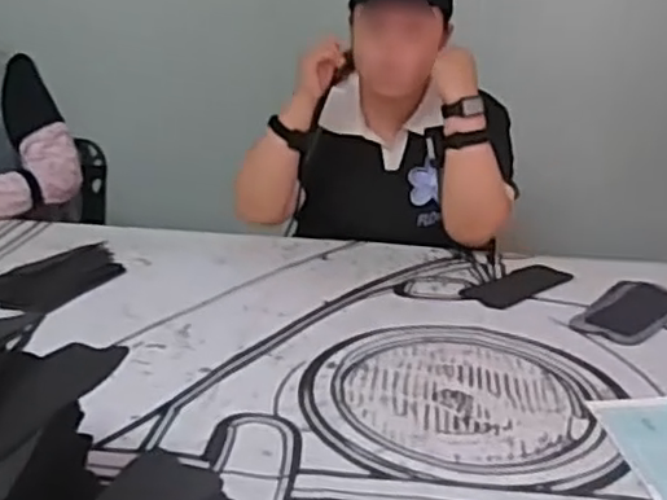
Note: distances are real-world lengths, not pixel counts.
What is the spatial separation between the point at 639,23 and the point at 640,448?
6.027 feet

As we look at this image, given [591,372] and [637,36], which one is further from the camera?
[637,36]

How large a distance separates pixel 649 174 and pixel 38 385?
7.278ft

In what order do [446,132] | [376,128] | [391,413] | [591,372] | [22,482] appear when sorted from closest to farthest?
1. [22,482]
2. [391,413]
3. [591,372]
4. [446,132]
5. [376,128]

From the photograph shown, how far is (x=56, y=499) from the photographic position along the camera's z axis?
0.68 m

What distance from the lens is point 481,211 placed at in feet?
4.79

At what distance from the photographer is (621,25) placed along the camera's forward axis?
2.47 meters

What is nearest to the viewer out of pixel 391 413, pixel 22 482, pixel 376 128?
pixel 22 482

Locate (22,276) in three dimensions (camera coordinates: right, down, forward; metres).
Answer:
(-0.508, 0.043, 1.354)

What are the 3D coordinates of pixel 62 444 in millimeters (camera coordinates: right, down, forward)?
(-230, 165, 705)

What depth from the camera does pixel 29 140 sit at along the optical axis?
173.0 cm

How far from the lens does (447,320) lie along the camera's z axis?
1.24 metres

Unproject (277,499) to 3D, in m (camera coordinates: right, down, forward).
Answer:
(-0.054, 0.240, 0.808)

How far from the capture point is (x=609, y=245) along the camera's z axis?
265.2 cm

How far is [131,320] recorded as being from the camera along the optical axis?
118.7 centimetres

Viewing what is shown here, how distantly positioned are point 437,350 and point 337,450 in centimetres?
26.9

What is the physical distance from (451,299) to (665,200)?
146.6 cm

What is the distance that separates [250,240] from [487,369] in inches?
23.75

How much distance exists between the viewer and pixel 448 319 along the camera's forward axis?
1.24 m

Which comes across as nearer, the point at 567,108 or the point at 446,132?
the point at 446,132

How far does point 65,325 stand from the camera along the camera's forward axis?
1142 millimetres

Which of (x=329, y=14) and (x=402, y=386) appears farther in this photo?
(x=329, y=14)

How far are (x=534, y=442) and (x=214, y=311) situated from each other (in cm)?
51.7
